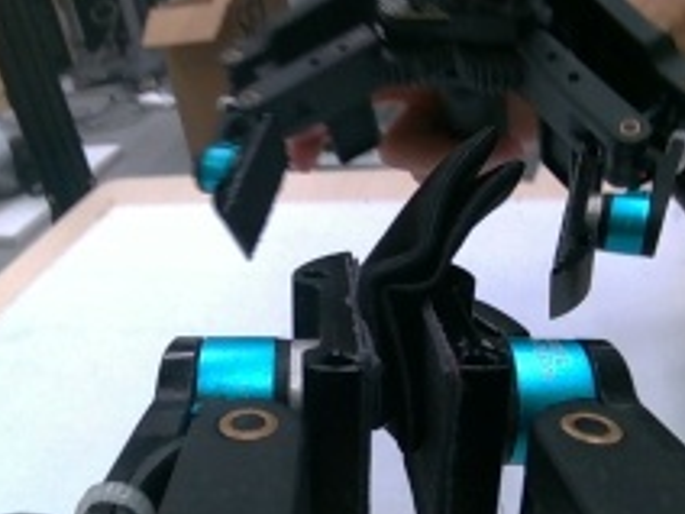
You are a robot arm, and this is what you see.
Input: Depth reading at the strap seen at 431,260? A rough figure will do.
Output: Approximately 105 mm.
Input: What's the range from the camera to the point at 508,363? A rough figure will do.
Output: Approximately 89 mm.
Input: What's the camera's distance to the point at 550,198? A rough figure will do.
Output: Approximately 586 mm.
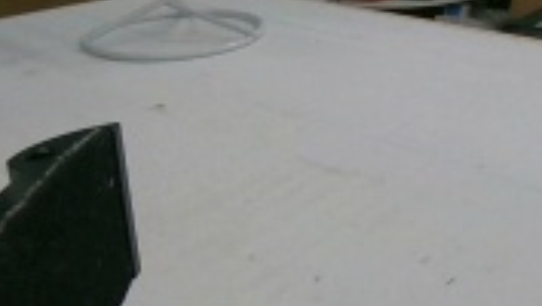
Input: Depth reading at the point at 390,7? A rough figure will do.
Output: Approximately 2901 mm.
Input: What's the range from the camera to the point at 96,175? A rough figure will do.
Output: Approximately 87 mm.
Input: What's the camera's distance to the point at 271,237? A rough figure will do.
Output: Approximately 254 mm.
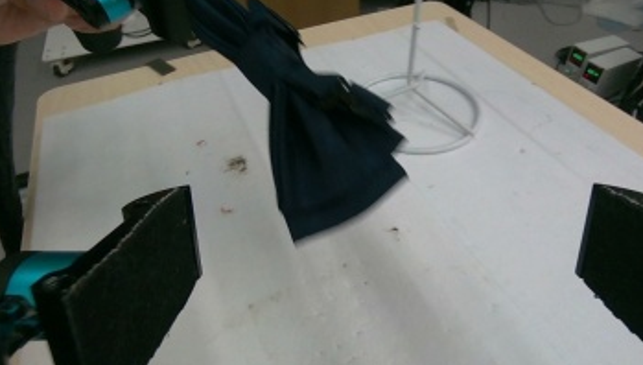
Input: Depth reading at the point at 151,257? A rough figure will do.
Output: Approximately 71 mm.
Input: What's the range from the camera to the point at 247,181? A rough figure will do.
Output: Approximately 356 mm.
Input: What's the camera's distance to the point at 548,205? A rough figure will do.
Output: Approximately 315 mm.
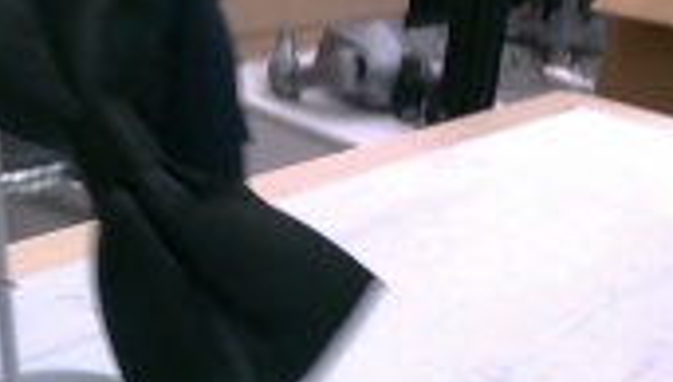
Input: Depth reading at the point at 588,214? A rough figure will do.
Output: Approximately 576 mm.
Input: What's the range from the camera to the point at 249,364? A rough figure will do.
Output: Approximately 171 mm.
Input: What's the camera's distance to the point at 344,230? A rough figure will do.
Output: Approximately 524 mm.
